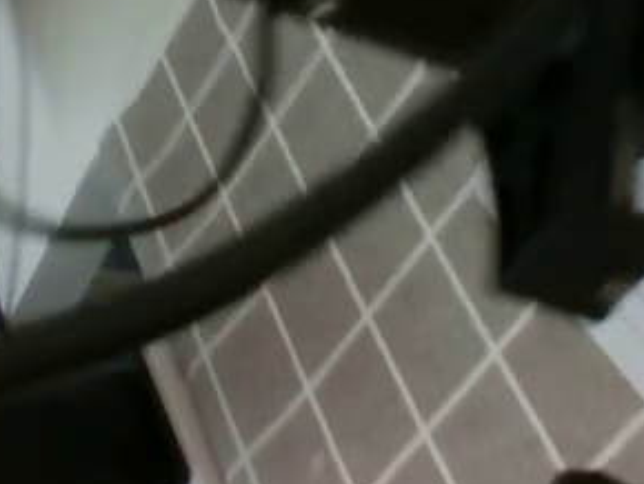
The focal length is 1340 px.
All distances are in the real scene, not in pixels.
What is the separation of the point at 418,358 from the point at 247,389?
0.097m

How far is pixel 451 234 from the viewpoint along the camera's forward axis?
0.431 meters

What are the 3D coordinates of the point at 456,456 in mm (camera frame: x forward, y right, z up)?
(417, 41, -66)

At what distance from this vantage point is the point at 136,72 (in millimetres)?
614

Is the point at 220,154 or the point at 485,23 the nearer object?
the point at 485,23

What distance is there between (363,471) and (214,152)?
163 millimetres

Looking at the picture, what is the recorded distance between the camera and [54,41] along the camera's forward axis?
27.11 inches

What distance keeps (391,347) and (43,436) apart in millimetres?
142

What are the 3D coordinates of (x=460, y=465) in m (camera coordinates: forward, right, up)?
(0.414, 0.042, -0.068)

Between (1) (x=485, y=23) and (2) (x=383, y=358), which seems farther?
(2) (x=383, y=358)

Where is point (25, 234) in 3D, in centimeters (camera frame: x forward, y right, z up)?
(68.2, -15.0, 0.4)

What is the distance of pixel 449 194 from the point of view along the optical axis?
43.4 cm

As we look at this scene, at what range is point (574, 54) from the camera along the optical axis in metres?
0.211

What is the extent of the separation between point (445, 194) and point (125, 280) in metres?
0.232

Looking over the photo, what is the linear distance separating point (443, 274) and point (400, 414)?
0.048 m

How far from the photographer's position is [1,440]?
0.490 m

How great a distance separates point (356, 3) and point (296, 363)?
0.266 m

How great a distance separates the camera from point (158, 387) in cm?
53.9

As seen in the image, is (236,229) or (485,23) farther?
(236,229)

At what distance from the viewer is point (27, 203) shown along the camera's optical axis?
687 millimetres

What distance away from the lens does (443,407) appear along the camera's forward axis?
42.4 cm
